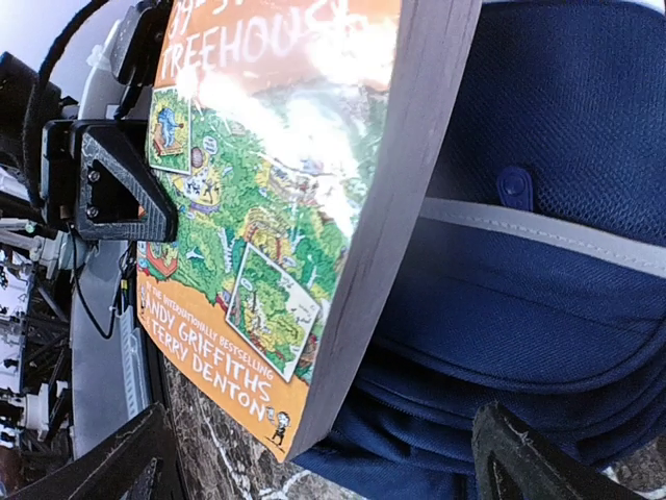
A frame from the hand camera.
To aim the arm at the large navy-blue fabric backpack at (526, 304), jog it 6.7 centimetres right and 2.6 centimetres up.
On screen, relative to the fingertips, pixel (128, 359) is higher.
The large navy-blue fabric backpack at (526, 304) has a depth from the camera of 10.5 centimetres.
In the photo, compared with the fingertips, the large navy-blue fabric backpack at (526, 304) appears higher.
